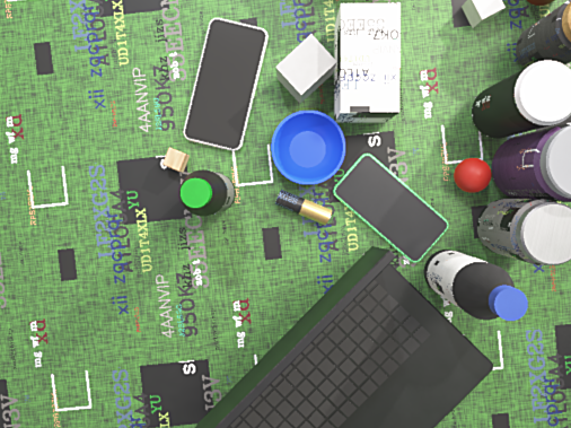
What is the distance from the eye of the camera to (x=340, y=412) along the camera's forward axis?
601 mm

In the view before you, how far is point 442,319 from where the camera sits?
596 mm

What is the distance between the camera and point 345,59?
1.708 feet

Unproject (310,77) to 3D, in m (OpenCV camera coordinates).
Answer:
(0.029, -0.160, 0.541)

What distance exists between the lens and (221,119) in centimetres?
59.0

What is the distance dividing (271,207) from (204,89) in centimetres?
17.2

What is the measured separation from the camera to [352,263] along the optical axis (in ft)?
1.987

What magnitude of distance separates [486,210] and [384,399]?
271 millimetres

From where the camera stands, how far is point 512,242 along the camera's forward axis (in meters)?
0.507

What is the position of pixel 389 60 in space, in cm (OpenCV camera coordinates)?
(11.7, -17.2, 52.0)

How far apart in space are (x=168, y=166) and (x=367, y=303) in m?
0.304

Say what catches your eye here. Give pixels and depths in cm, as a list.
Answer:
- box (367, 62): 52.1 cm
- phone (226, 84): 58.8 cm
- jar (559, 163): 47.1 cm
- block (483, 6): 55.9 cm

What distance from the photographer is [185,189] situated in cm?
46.9

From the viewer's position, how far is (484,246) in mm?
603

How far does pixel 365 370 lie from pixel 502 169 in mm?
301
